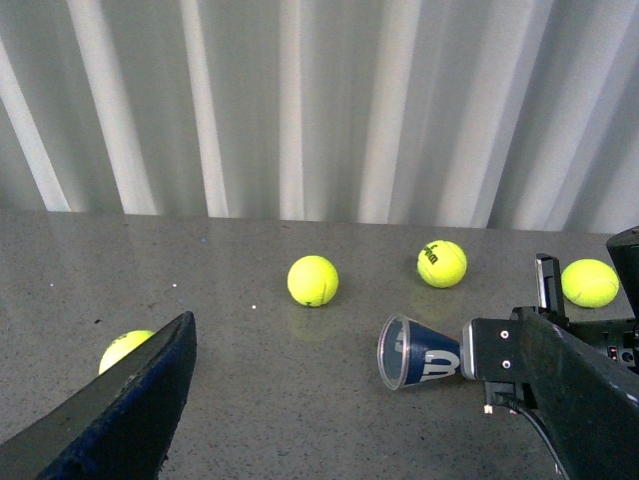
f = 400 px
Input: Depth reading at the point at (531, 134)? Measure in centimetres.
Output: About 67.8 centimetres.
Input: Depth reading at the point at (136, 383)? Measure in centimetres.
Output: About 7.3 centimetres.
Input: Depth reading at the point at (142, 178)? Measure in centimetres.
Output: About 70.8 centimetres.
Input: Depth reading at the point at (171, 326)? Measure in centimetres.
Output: About 9.1 centimetres.
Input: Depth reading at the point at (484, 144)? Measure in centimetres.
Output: About 66.1 centimetres.
